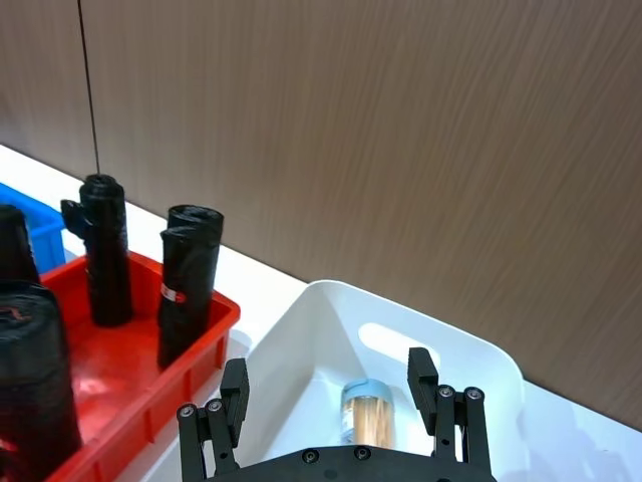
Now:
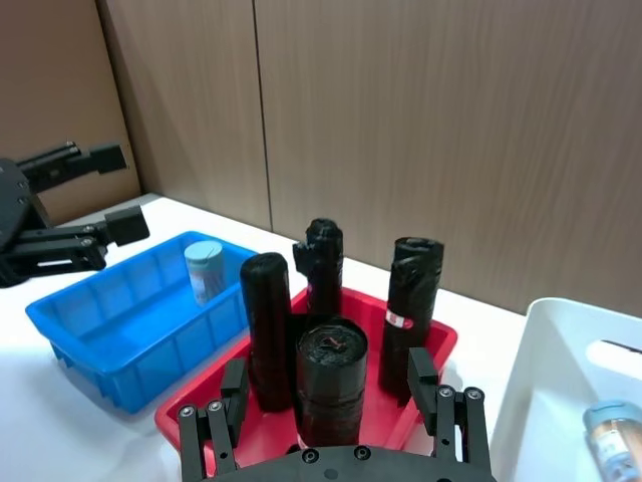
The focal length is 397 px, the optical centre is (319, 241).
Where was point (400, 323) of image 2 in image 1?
[172, 297]
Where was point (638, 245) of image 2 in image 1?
[427, 235]
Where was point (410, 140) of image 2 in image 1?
[236, 104]
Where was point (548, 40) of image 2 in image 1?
[360, 20]
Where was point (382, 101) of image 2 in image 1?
[209, 58]
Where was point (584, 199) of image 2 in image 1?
[387, 186]
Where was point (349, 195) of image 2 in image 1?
[178, 157]
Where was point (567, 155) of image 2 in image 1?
[374, 141]
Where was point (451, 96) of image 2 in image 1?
[275, 64]
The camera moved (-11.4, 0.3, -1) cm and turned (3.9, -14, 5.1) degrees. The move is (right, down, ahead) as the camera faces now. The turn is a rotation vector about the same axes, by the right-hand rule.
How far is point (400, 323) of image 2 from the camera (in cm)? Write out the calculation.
Match in image 1: (172, 297)
Lens distortion: small
Corrected for the turn = (172, 297) rotated by (-3.9, 14, -5.1) degrees = (280, 329)
Shift in x = 280 - 400 = -120 px
Pixels from centre = 280 - 319 = -39 px
Depth = (focal length · move right - pixels from centre · move ahead) / shift = (397 · (-11.4) - (-39) · (-1)) / (-120) = (-4525.8 - 39) / (-120) = -4564.8 / (-120) = 38.0 cm
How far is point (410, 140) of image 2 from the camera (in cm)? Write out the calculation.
Match in image 1: (236, 104)
Lens distortion: small
Corrected for the turn = (236, 104) rotated by (-3.9, 14, -5.1) degrees = (325, 140)
Shift in x = 325 - 410 = -85 px
Pixels from centre = 325 - 319 = 6 px
Depth = (focal length · move right - pixels from centre · move ahead) / shift = (397 · (-11.4) - 6 · (-1)) / (-85) = (-4525.8 - (-6)) / (-85) = -4519.8 / (-85) = 53.2 cm
